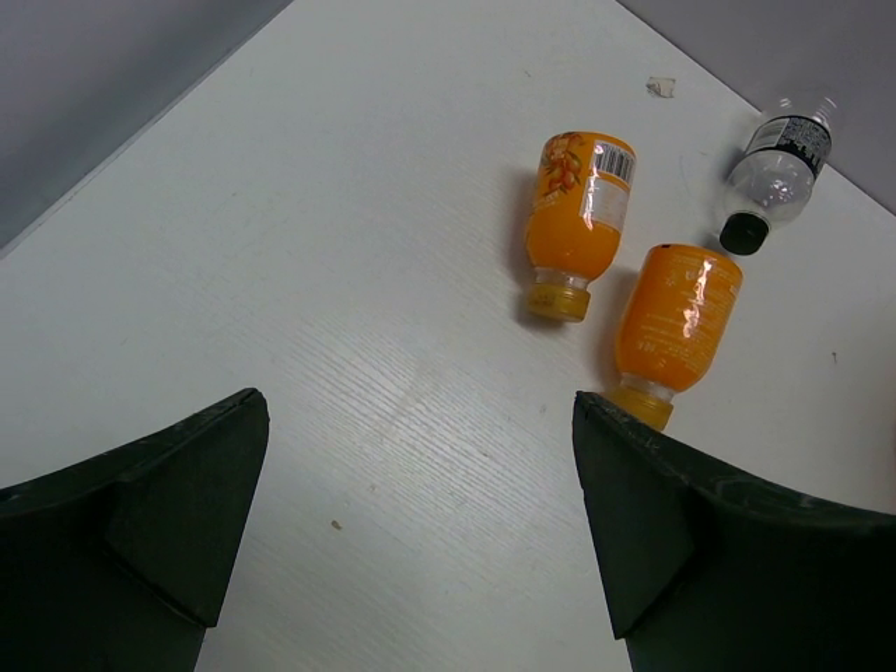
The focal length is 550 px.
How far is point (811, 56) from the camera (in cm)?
43.6
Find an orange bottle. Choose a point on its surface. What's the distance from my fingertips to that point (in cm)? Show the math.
Where the fingertips would meet: pixel (417, 403), depth ≈ 14.9 cm
Orange bottle: pixel (585, 171), depth ≈ 34.4 cm
Forward = object depth - fingertip depth = 34.4 - 14.9 = 19.5 cm
Right of the fingertips ≈ 9.9 cm
Down from the fingertips ≈ -12.3 cm
Distance = √(forward² + right² + down²) = √(19.5² + 9.9² + (-12.3)²) = 25.1 cm
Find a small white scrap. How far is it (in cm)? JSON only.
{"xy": [661, 87], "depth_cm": 47.0}
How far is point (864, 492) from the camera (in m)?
0.410
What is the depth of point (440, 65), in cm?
42.6
